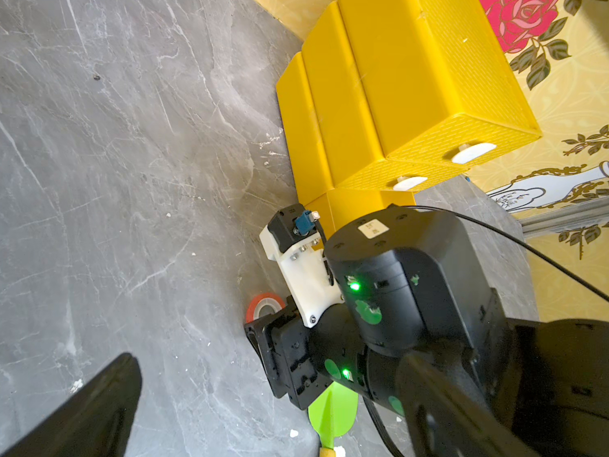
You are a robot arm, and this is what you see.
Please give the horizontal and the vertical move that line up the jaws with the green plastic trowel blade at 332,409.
0.082 metres right; 0.257 metres down

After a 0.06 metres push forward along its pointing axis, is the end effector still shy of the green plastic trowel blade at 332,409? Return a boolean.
true

